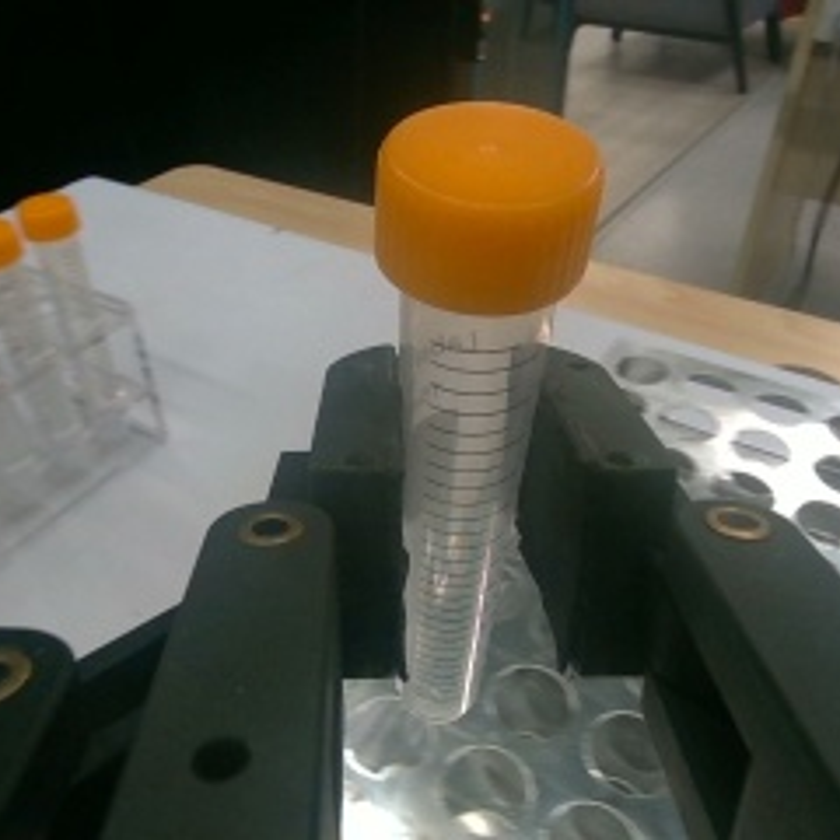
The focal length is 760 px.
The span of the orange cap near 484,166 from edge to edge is 1.9 centimetres.
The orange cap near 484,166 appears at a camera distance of 6.5 centimetres.
